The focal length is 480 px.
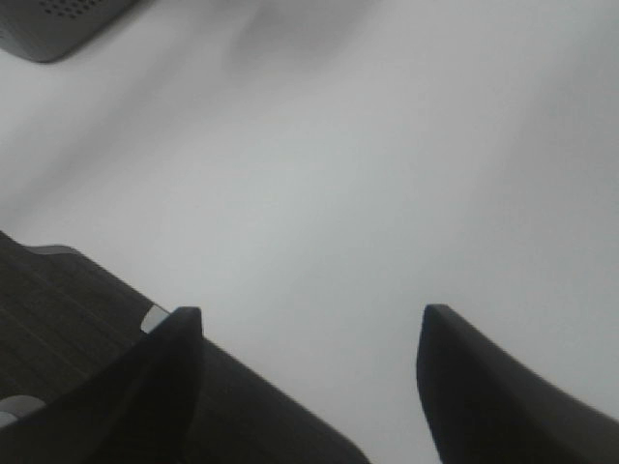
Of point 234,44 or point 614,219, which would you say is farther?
point 234,44

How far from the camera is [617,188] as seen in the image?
1.261ft

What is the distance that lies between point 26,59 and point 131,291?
1.128 ft

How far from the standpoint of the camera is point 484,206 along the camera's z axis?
392 mm

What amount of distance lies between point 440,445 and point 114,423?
0.070 metres

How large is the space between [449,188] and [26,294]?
1.000m

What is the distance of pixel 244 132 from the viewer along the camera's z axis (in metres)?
0.467

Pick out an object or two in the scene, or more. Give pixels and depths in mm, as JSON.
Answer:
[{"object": "white table", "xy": [388, 174], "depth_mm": 421}]

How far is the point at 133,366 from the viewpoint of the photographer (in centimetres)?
8.7

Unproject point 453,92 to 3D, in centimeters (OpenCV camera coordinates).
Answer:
(13.5, -11.6, 45.7)

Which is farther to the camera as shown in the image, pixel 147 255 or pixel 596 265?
pixel 147 255

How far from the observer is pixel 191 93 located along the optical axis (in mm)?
504

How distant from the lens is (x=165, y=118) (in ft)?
1.612

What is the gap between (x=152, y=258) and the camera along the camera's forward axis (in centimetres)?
41.1

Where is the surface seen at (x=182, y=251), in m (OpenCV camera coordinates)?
(-0.108, 0.031, 0.410)

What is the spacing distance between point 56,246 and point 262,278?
18.8 cm

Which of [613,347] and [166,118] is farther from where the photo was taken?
[166,118]

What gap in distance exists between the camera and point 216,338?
14.46 inches
